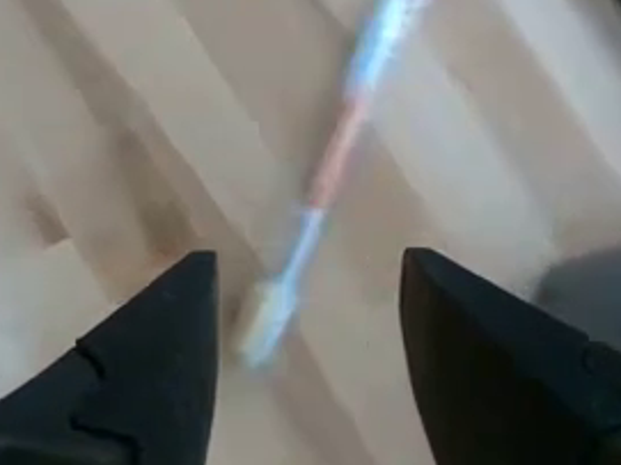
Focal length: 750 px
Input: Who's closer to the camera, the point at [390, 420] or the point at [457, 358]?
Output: Looking at the point at [390, 420] and the point at [457, 358], the camera sits closer to the point at [457, 358].
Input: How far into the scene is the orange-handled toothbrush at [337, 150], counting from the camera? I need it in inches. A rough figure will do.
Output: From the viewpoint of this photo, the orange-handled toothbrush at [337, 150] is 12in away.
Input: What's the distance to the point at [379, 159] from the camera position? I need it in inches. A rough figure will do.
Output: The point at [379, 159] has a depth from the camera of 13in.
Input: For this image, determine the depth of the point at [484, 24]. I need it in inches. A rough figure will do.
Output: From the look of it, the point at [484, 24] is 13in from the camera.
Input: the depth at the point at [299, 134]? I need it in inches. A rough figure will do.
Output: The depth of the point at [299, 134] is 12in.
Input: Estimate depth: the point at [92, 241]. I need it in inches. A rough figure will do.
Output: The point at [92, 241] sits 11in from the camera.
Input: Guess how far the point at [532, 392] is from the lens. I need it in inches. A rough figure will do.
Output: In camera coordinates, the point at [532, 392] has a depth of 3in.
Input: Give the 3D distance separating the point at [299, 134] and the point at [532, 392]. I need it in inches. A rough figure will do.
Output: The segment joining the point at [299, 134] and the point at [532, 392] has a length of 10in.
